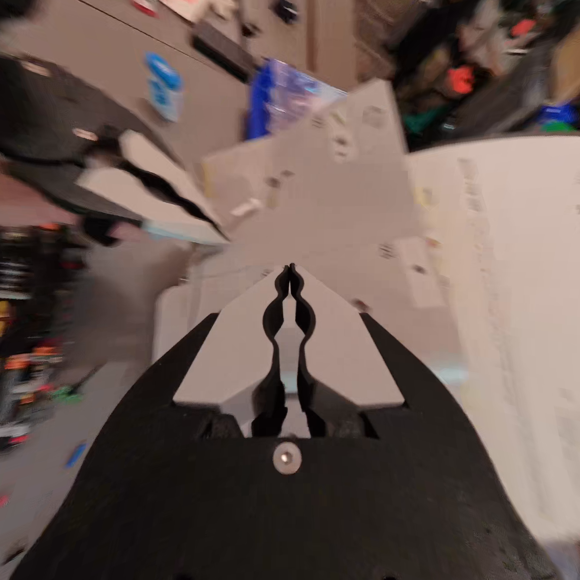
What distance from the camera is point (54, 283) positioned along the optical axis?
26.9 cm

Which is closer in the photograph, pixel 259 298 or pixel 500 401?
pixel 259 298

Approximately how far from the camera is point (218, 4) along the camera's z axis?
524 millimetres

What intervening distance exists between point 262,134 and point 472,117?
0.46 meters

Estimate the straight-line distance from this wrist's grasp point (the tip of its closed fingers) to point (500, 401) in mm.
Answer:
172

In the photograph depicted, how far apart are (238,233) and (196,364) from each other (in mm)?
164

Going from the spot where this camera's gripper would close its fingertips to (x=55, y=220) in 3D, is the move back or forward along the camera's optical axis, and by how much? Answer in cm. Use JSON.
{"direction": "forward", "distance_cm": 2.4}

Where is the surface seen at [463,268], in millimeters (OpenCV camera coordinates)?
(129, -16, 181)

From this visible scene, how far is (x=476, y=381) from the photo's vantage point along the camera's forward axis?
0.17 metres

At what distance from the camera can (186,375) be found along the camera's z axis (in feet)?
0.23

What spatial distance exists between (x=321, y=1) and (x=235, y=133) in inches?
24.81

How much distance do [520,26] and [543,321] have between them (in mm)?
4272

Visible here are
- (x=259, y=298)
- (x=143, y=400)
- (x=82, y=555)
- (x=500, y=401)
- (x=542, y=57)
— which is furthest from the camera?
(x=542, y=57)

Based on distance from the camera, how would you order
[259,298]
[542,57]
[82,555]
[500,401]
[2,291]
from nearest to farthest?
[82,555]
[259,298]
[500,401]
[2,291]
[542,57]

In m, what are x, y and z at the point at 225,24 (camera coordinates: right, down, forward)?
(-0.142, -0.584, 0.535)

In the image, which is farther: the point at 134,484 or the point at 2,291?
the point at 2,291

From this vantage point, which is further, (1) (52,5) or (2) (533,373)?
(1) (52,5)

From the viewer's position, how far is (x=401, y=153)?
0.18 m

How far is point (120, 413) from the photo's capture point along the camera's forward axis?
0.06 metres

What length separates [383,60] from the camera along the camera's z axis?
2.40 metres

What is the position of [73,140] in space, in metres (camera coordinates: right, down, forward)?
(-0.136, -0.094, 0.153)

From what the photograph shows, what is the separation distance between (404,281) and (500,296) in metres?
0.08

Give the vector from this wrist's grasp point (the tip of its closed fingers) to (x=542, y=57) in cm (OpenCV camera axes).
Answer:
(47.0, -41.7, 30.0)

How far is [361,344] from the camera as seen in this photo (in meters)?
0.08

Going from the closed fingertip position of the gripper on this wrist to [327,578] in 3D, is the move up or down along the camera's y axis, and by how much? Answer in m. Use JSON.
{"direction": "down", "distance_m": 0.058}

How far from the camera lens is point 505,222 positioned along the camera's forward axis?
184 millimetres
